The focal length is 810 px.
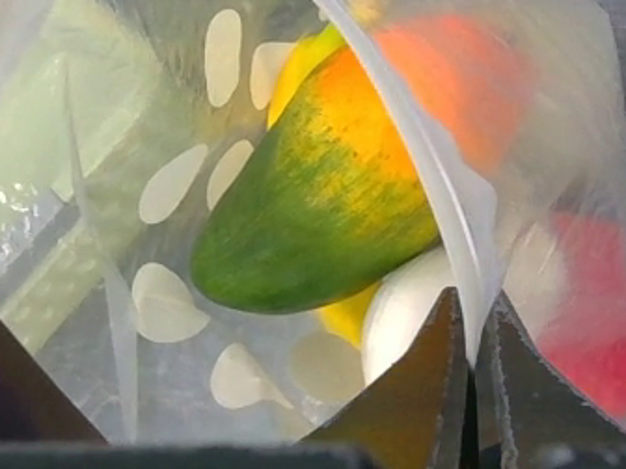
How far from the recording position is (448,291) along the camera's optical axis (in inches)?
5.36

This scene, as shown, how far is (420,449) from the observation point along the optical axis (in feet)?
0.253

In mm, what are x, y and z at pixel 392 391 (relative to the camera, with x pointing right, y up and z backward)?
(9, -18, -94)

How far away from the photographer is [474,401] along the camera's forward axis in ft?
0.313

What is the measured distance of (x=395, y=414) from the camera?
0.087m

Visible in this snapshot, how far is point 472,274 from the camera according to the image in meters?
0.121

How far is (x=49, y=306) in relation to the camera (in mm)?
371

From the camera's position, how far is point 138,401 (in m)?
0.364

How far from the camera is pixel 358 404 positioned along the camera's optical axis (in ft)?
0.300

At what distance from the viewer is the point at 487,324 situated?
0.388 feet
